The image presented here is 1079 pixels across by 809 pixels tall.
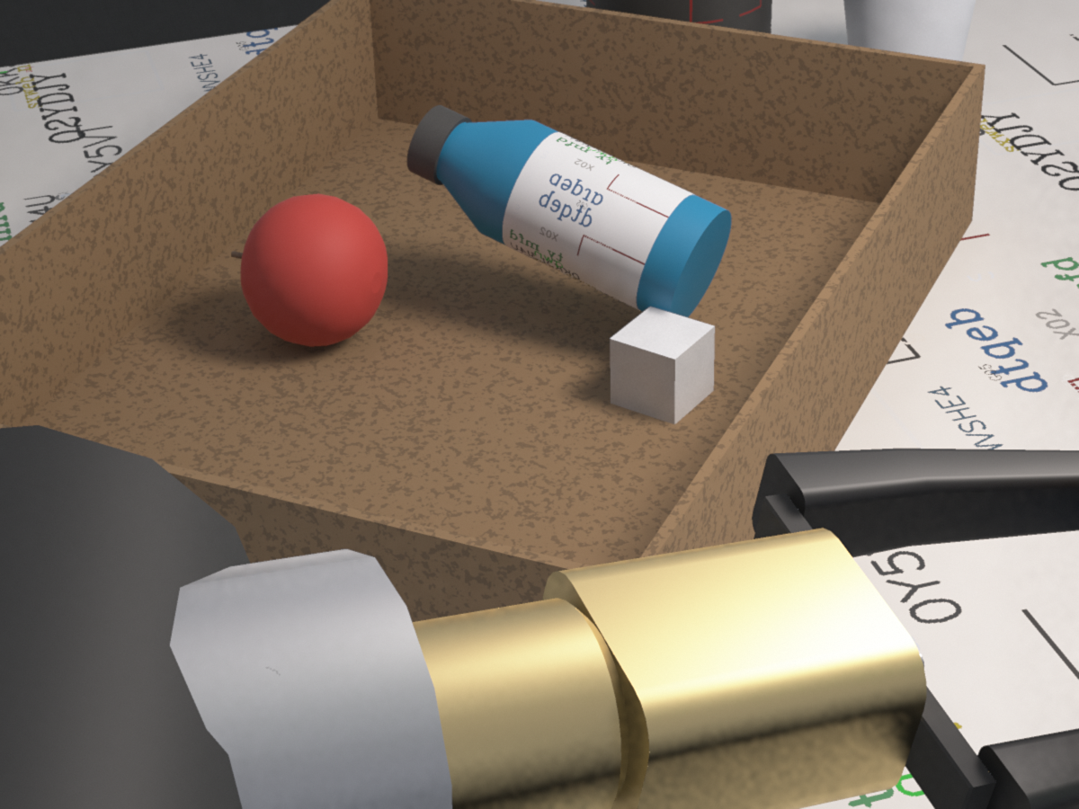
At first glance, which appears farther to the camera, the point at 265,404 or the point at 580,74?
the point at 580,74

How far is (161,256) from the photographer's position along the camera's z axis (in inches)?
36.91

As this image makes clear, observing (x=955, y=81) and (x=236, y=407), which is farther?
(x=955, y=81)

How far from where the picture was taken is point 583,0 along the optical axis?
122.8cm

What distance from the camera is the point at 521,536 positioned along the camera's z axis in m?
0.795

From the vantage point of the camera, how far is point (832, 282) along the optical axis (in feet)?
2.618

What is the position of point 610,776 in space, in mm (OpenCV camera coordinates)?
(13, 67, 402)

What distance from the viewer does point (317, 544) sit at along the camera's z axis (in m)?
0.694

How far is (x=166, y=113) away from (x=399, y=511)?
381 mm

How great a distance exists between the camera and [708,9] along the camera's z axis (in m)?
1.036

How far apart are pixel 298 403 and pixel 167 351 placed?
0.071m

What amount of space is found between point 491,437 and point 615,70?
0.249 m

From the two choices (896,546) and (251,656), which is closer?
(251,656)

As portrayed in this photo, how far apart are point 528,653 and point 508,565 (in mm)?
266

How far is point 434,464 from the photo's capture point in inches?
32.91

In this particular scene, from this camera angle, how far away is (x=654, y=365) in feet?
2.778

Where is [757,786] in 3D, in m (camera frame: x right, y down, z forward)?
(0.040, 0.071, 0.415)

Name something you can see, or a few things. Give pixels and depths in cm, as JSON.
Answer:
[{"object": "bottle", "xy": [575, 208], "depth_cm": 87.1}]
